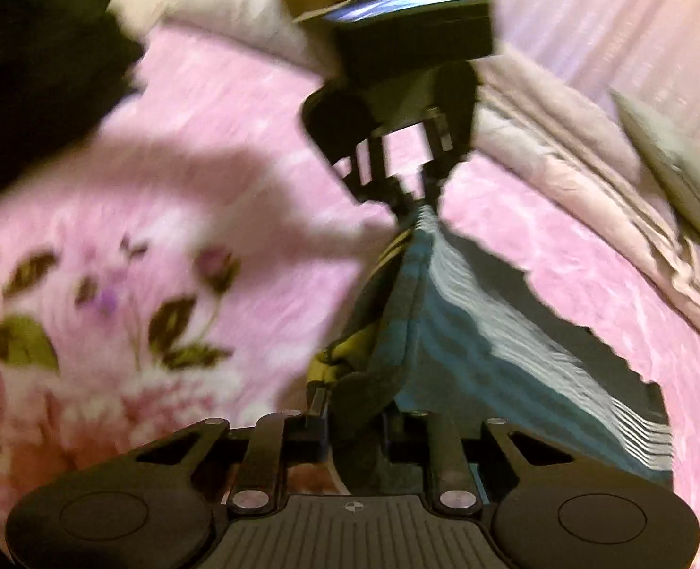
Work out whether point <336, 154> or point <442, 439> is the more distant one.
=> Point <336, 154>
How far back from the lens is point <572, 175>? Give it in mm. No need to be exact. Spell it out.
=> Four hundred eleven millimetres
Distance of point <108, 480> from the lens? Give it in mm. No need to be exact. Spell it out.
=> Forty-nine millimetres
Depth-wise, point <277, 266> or point <440, 469>: which comes first?
=> Point <440, 469>
Tell me the distance between point <336, 154> and point <440, 469>. Give it in mm. No need to be exact. Spell it out.
=> One hundred sixty-six millimetres
Point <572, 175> is how far from point <277, 266>? Give it in mm. No need to be exact. Spell it out.
=> Four hundred thirty-one millimetres
